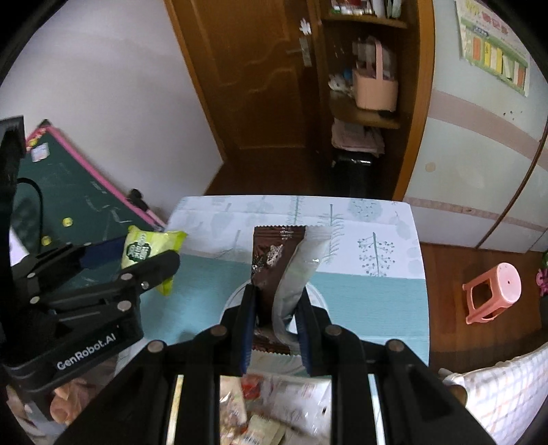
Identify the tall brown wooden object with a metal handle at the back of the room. It is a door.
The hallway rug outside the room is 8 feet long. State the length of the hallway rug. 8 feet.
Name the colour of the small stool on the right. The small stool is pink.
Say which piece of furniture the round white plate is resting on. The table.
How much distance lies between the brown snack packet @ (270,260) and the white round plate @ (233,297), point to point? 32.2 cm
